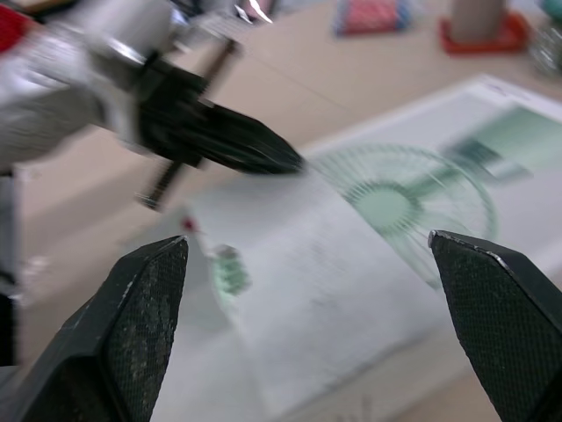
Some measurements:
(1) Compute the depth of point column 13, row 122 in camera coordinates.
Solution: 22.1 cm
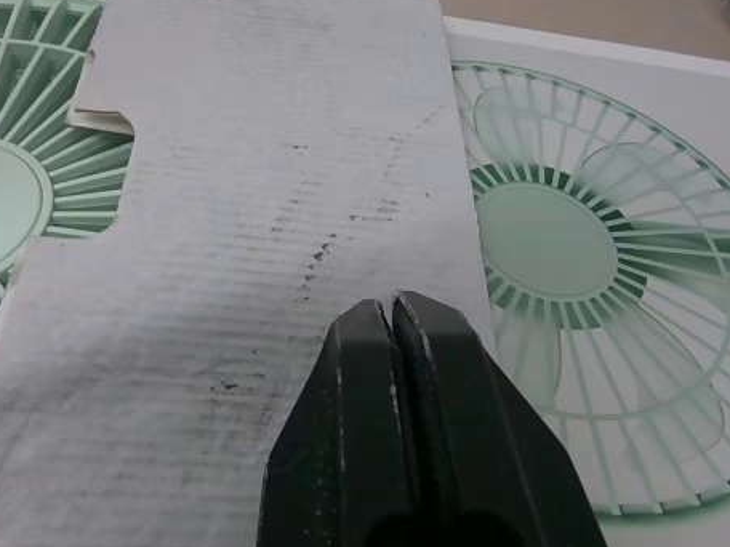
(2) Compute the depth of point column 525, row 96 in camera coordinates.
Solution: 13.8 cm
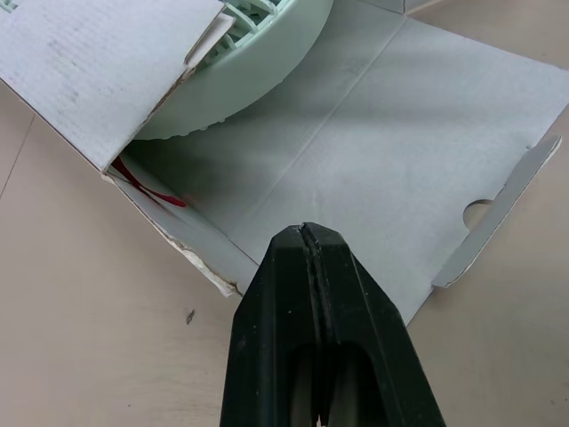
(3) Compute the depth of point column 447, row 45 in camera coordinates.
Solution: 17.1 cm
